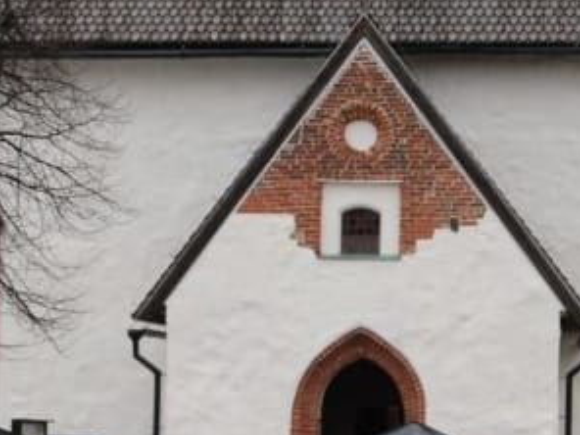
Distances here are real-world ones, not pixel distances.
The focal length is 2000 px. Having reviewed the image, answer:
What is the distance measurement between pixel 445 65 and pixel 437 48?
406 millimetres

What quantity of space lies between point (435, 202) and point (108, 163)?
538 cm

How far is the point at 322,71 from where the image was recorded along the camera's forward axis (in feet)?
81.5

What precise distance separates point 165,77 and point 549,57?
5.31 meters

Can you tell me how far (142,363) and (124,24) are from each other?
183 inches

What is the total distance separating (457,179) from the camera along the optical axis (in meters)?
24.5

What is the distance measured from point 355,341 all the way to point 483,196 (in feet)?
7.95

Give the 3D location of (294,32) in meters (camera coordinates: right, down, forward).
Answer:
(0.07, -2.52, 27.22)

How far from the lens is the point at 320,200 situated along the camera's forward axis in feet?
81.3

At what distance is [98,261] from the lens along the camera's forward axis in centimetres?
2770

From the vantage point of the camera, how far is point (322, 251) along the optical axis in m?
24.8

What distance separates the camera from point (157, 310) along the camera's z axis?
25343 mm

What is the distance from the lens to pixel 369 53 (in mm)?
24728

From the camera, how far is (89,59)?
2761 cm

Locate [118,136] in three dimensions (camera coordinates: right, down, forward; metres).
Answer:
(-2.36, -1.12, 27.77)

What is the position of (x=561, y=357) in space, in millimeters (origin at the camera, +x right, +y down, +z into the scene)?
(3493, 1807, 25580)

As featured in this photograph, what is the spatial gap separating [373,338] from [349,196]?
5.83ft

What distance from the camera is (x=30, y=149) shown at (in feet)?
84.5
